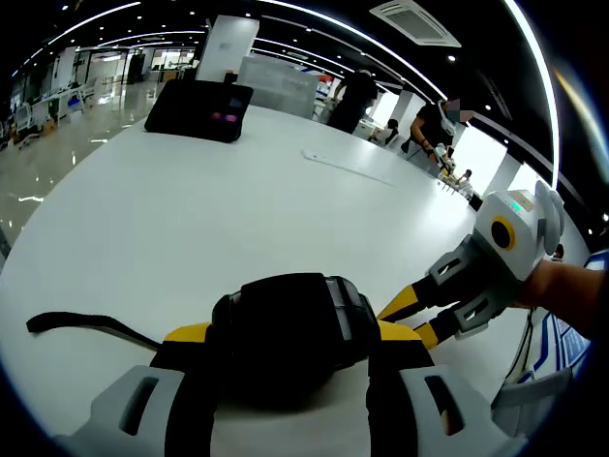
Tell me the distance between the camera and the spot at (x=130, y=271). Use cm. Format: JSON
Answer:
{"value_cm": 13.1}
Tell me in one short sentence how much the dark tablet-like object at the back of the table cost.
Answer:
The photo can't tell me what it cost.
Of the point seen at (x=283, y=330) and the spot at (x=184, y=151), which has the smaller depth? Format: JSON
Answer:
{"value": "point seen at (x=283, y=330)"}
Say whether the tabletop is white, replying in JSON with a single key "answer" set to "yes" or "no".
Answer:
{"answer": "yes"}
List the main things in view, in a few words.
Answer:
White table, grippers, black object, strap, dark tablet-like object, people, ceiling lights
